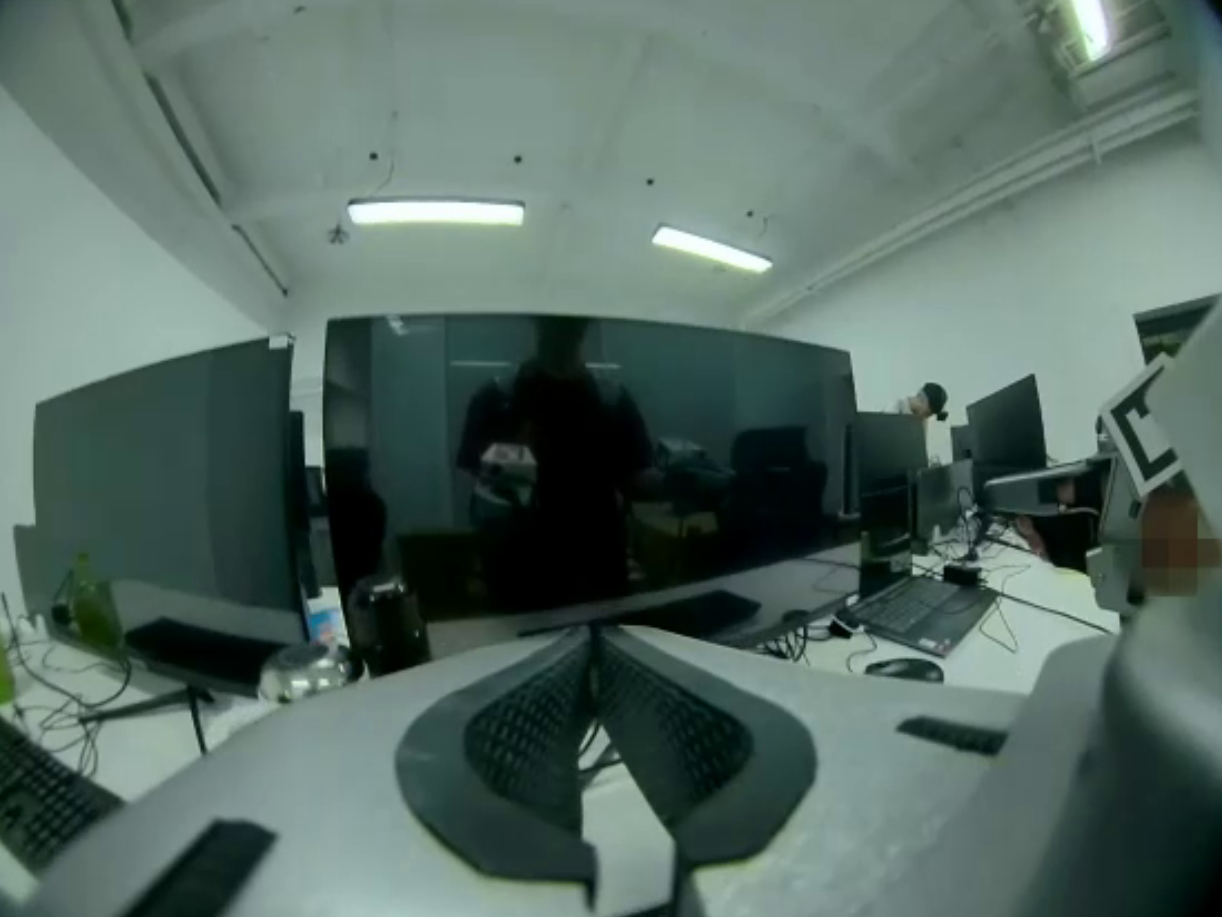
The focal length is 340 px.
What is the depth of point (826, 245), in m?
2.749
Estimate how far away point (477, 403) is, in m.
0.271
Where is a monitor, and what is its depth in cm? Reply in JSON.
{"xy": [515, 466], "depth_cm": 28.1}
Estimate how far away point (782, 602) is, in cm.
35.8
